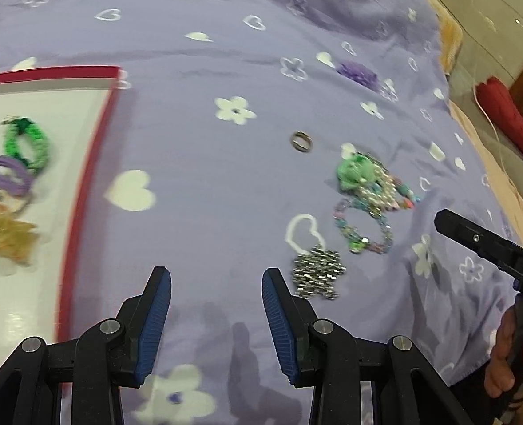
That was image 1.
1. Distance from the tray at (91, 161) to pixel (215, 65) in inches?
8.1 inches
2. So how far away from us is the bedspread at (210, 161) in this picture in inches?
9.0 inches
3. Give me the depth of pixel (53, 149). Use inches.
7.2 inches
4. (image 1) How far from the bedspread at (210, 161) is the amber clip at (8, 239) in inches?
6.8 inches
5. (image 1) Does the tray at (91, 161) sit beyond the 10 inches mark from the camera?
no
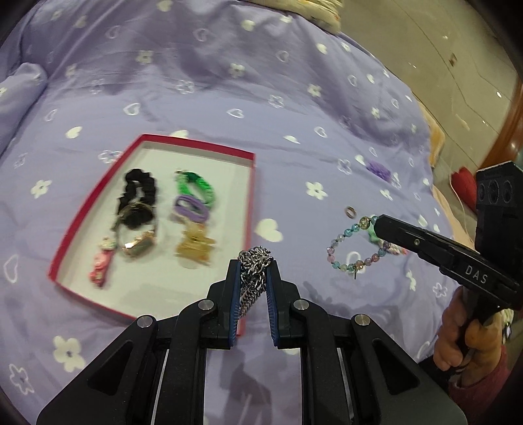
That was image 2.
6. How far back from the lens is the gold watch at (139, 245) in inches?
7.5 inches
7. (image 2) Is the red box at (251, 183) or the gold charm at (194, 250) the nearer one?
the gold charm
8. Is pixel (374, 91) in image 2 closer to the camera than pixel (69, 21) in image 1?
no
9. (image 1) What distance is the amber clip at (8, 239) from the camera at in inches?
4.7 inches
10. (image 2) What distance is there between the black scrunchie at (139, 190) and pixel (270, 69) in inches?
18.6 inches
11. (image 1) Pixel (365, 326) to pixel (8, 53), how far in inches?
19.6 inches
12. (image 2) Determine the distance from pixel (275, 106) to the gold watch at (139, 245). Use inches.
18.8 inches
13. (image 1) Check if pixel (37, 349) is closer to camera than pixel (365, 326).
yes
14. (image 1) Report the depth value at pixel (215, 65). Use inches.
11.8 inches
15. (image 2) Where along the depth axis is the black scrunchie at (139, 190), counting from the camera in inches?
9.7 inches
